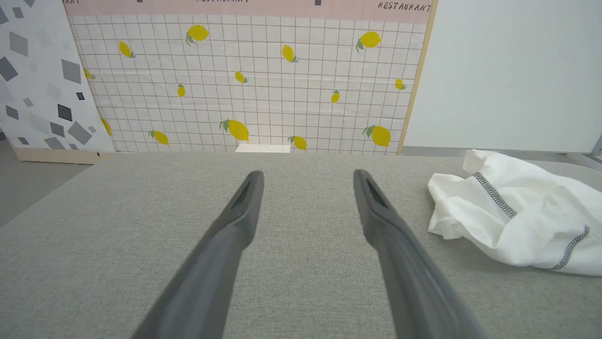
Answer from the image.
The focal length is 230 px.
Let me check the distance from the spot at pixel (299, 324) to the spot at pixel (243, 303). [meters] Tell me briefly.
Around 0.051 meters, point to point.
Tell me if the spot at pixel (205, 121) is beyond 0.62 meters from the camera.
yep
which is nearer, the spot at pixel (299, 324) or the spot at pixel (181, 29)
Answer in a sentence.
That would be the spot at pixel (299, 324).
